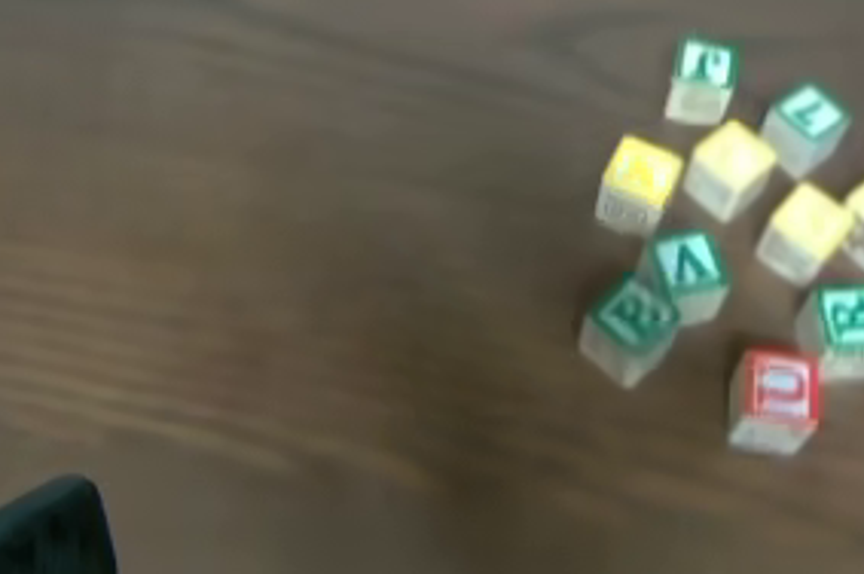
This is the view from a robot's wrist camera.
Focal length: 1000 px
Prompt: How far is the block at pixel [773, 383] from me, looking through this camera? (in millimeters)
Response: It's roughly 400 millimeters from the lens.

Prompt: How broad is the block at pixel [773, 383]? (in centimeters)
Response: 3.6 centimeters

